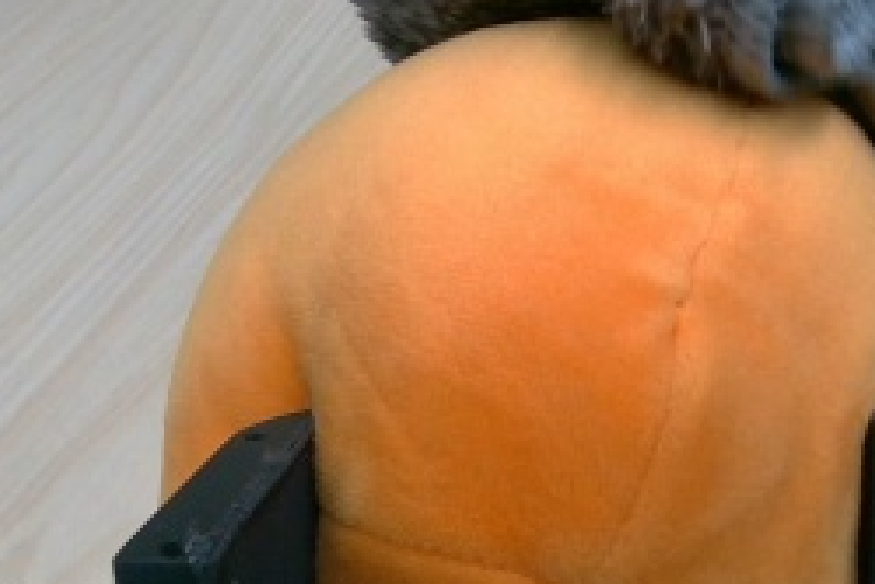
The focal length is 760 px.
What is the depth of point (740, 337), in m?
0.079
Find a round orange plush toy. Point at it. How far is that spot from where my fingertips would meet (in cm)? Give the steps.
Where the fingertips would meet: at (586, 460), depth ≈ 11.4 cm
Round orange plush toy: at (568, 278), depth ≈ 7.8 cm
Forward = object depth − fingertip depth = 7.8 − 11.4 = -3.6 cm
Right of the fingertips ≈ -0.5 cm
Down from the fingertips ≈ -2.1 cm
Straight-line distance = √(forward² + right² + down²) = √((-3.6)² + (-0.5)² + (-2.1)²) = 4.2 cm
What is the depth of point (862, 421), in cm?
8.8
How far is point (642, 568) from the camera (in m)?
0.078
